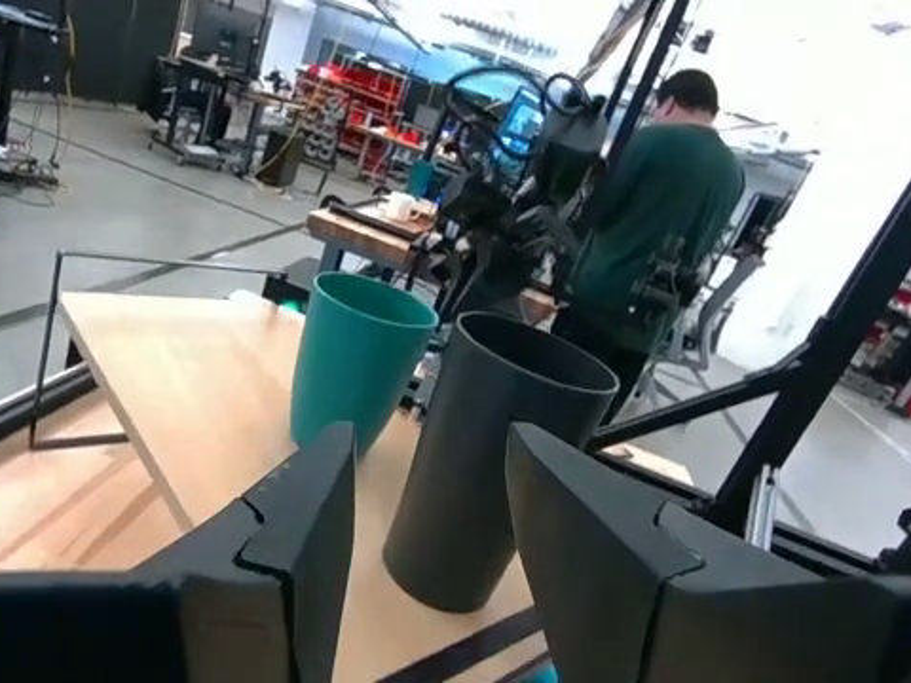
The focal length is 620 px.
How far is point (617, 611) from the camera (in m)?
0.068
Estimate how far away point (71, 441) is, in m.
0.541
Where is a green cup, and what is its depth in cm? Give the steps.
Location: (371, 325)
Edges: (299, 353), (408, 378)
Size in the image = √((408 - 299)² + (378 - 353)²) = 112 px
Real size ≈ 6.6 cm
Distance = focal length × real size / size in the image = 620 × 6.6 / 112 = 36.5 cm
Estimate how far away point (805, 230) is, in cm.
452.3
